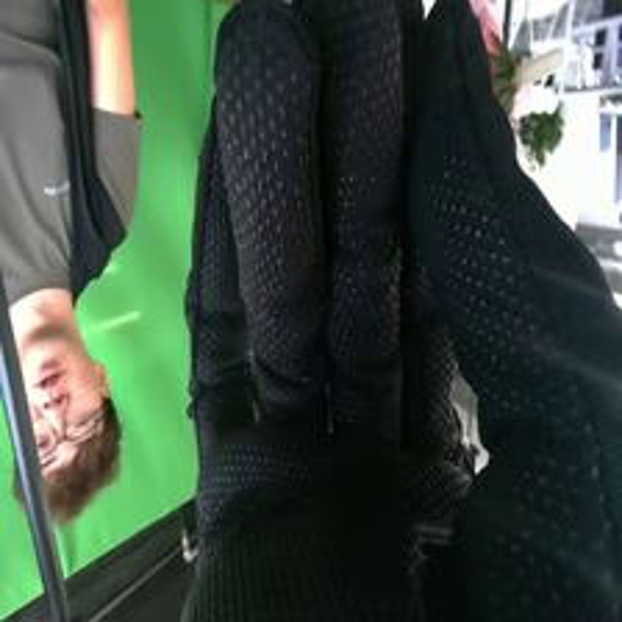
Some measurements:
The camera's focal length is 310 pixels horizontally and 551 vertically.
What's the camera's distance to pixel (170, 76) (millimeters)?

1099 millimeters

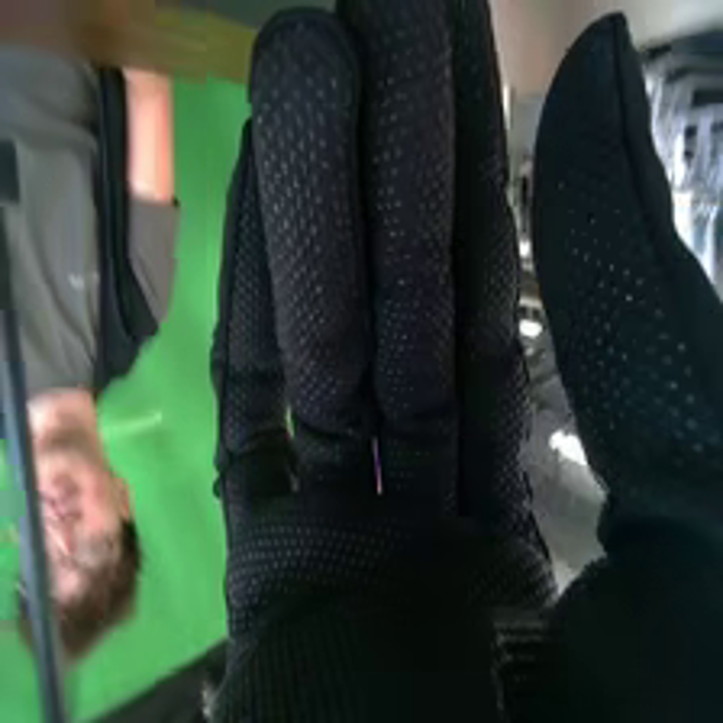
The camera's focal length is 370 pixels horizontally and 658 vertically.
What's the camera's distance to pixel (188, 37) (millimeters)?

263 millimeters

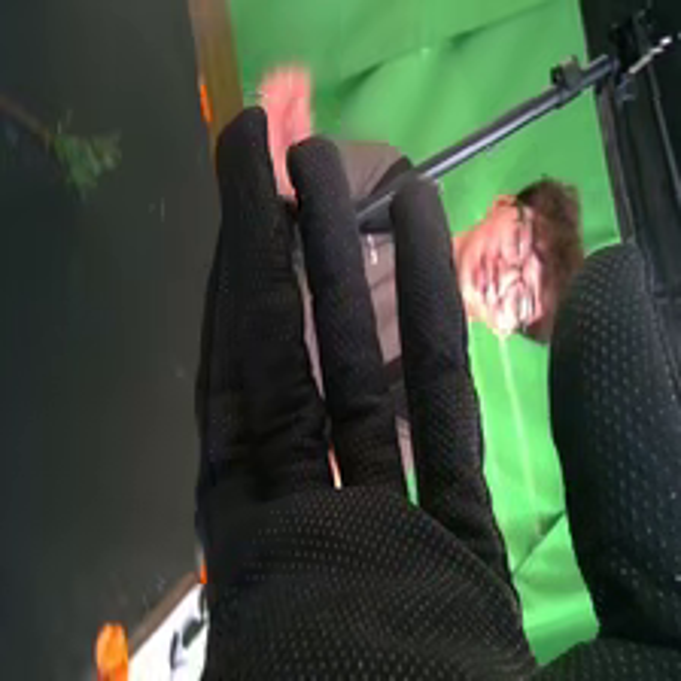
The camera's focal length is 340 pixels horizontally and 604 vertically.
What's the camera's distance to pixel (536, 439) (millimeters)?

1394 millimeters

